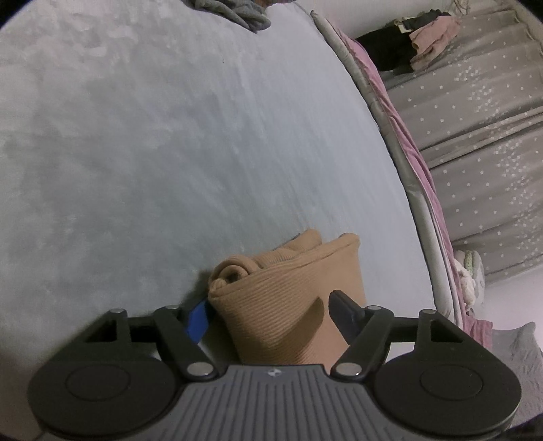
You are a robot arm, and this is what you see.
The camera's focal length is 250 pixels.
From where this photo was taken, how far away is the point at <481, 200>, in centimeters? A rough figure will do. Digits only.
163

50 cm — is the point at <431, 271> closer than that to the camera?
Nope

Depth of the point at <325, 147> from the viewer, in centimeters? A rough figure will do. Digits only.
28

